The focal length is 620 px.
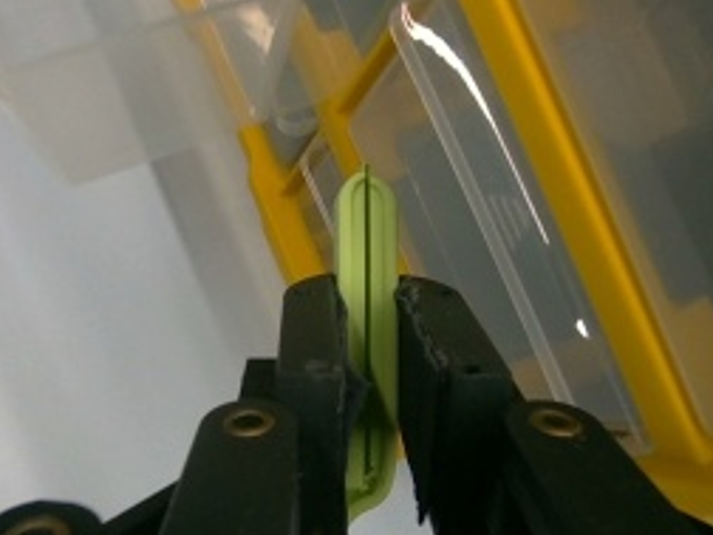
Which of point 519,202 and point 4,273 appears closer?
point 519,202

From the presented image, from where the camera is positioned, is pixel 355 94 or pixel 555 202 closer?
pixel 555 202

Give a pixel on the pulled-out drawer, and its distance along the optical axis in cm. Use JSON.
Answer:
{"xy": [72, 80], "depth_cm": 12.8}

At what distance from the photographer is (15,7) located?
0.31 metres

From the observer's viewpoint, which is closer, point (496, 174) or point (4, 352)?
point (496, 174)

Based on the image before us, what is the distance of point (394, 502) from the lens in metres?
0.32

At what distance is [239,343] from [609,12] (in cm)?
23.0

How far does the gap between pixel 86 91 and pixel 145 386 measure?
18.9 centimetres

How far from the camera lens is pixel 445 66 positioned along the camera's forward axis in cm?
14.5

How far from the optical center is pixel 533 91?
12.9cm

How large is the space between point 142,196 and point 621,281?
247 millimetres

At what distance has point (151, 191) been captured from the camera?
31.1cm

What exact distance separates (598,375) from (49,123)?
0.14 metres

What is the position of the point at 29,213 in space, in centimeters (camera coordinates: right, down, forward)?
(-16.0, -2.6, 29.1)

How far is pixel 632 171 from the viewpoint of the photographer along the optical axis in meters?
0.13

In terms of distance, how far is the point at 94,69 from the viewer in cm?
12.7

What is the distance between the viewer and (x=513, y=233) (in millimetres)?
144

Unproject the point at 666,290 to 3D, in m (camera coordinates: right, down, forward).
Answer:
(0.062, 0.005, 0.128)
